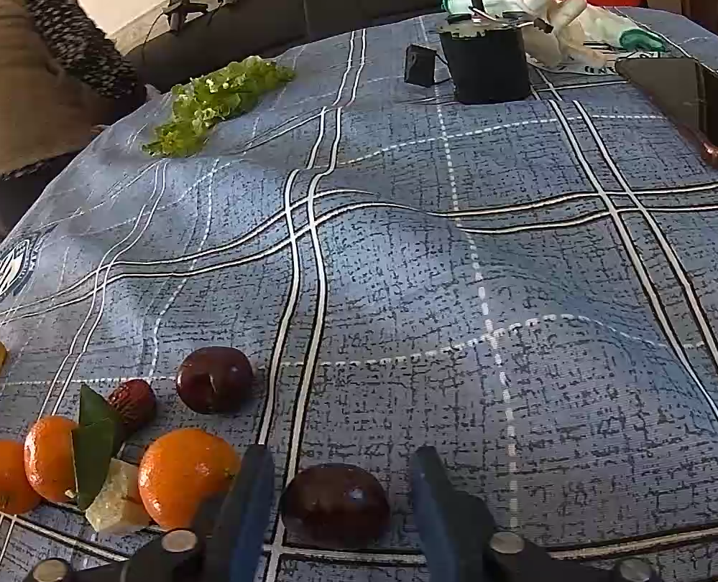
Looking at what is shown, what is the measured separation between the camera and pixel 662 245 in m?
0.148

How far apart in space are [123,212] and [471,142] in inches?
11.03

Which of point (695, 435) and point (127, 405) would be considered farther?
point (127, 405)

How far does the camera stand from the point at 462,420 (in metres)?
0.130

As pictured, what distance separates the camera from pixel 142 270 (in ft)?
0.815

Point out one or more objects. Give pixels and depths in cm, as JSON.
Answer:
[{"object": "dark plum", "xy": [336, 505], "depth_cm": 10.2}]

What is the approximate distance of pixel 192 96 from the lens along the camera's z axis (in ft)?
1.499

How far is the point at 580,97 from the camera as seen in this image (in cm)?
24.4

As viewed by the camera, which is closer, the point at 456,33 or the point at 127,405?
the point at 127,405

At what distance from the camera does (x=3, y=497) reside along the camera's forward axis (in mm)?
132

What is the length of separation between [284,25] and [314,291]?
4.480 feet

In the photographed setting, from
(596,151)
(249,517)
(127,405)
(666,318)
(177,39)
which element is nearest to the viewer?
(249,517)

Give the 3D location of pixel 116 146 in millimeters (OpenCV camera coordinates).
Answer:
(-327, -209, 518)

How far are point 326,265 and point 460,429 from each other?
9.6 cm

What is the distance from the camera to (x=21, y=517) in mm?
149

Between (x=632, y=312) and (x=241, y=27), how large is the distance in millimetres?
1507

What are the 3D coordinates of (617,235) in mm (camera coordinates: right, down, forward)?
(107, -26, 160)

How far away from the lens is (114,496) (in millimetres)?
125
